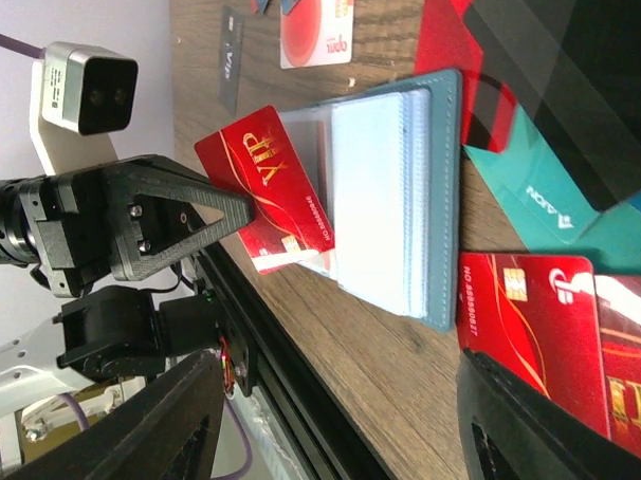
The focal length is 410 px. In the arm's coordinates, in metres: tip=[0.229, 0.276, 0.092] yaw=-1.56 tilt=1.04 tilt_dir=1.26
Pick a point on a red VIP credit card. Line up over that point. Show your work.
Red VIP credit card: at (635, 305)
Where the gripper would land: (540, 311)
Gap right in the picture ≈ 0.027 m
Gap up in the picture ≈ 0.011 m
Picture right, in the arm's axes = (cos(yaw), sin(yaw)) = (cos(-1.56), sin(-1.56)) = (0.011, -1.000)
Picture up, in the arm's axes = (-sin(yaw), cos(yaw)) = (1.000, 0.011)
Move = gap right × picture right + gap up × picture up = 0.027 × (0.011, -1.000) + 0.011 × (1.000, 0.011) = (0.011, -0.027) m
Goal = tip + move = (0.229, 0.276) + (0.011, -0.027) = (0.240, 0.249) m
Length of the move = √(0.011² + (-0.027)²) = 0.029 m
Lined up before the move (within 0.02 m)? 0.029 ≥ 0.02, so no
